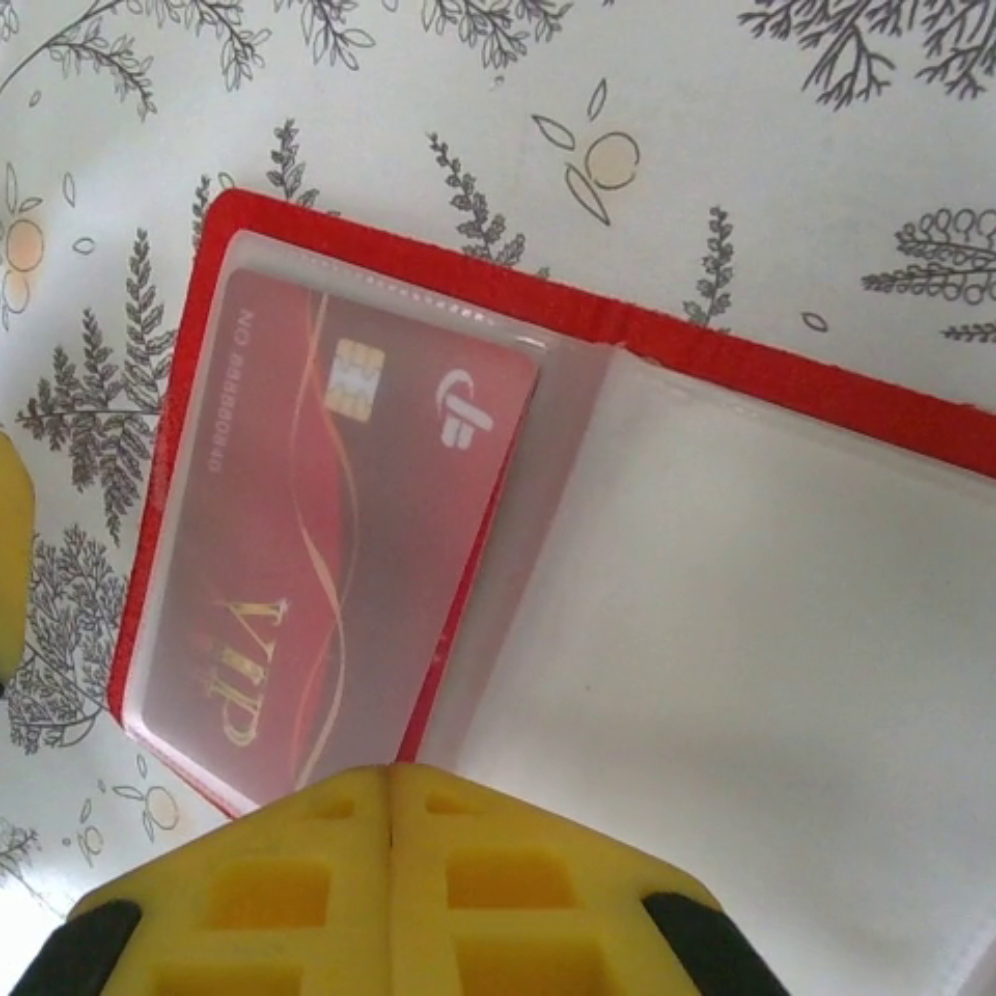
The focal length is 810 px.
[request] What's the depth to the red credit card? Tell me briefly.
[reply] Somewhere near 125 mm.
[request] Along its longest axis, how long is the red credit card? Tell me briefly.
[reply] I'd guess 87 mm.
